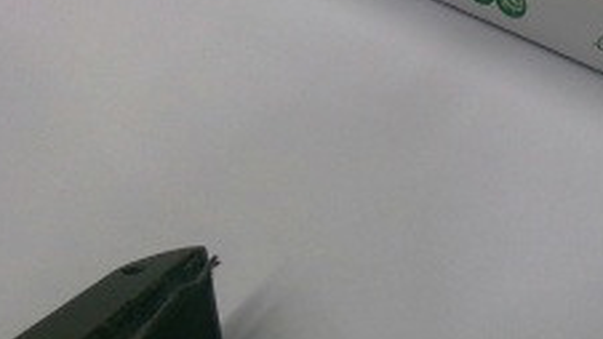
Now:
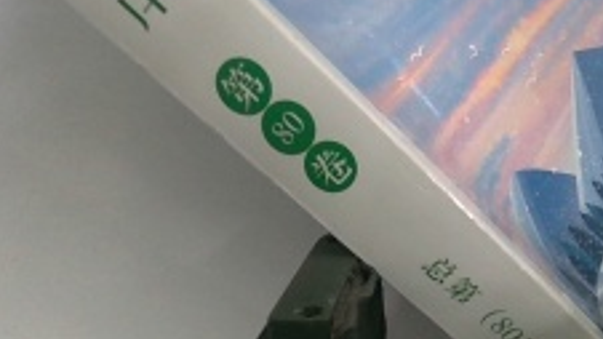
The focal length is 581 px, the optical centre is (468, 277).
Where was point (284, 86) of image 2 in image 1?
moved
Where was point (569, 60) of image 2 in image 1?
out of view
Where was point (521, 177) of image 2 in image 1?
out of view
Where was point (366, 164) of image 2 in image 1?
moved
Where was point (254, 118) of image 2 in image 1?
moved
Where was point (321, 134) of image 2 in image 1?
moved
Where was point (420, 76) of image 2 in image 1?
out of view
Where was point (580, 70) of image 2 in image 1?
out of view
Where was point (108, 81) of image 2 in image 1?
out of view
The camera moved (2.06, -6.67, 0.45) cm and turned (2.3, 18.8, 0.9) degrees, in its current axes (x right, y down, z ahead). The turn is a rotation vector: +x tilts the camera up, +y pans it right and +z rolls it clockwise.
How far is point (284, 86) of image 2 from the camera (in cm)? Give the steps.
Match in image 1: it moved, so can't triangulate
Depth: about 7.8 cm
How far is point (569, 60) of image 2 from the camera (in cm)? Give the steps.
Match in image 1: out of view, so can't triangulate
Depth: about 12.4 cm
